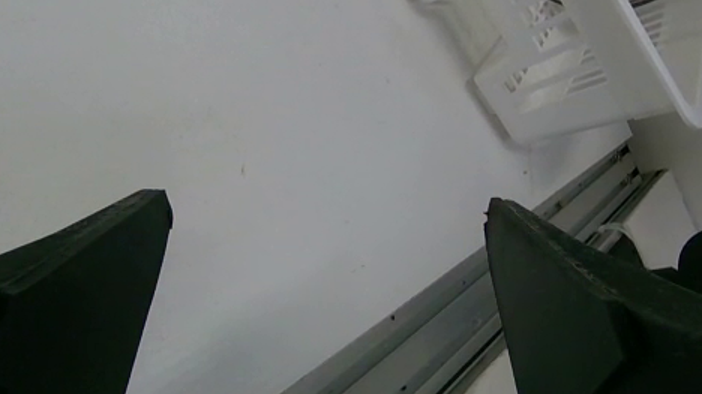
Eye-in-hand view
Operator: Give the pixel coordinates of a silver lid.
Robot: silver lid not visible
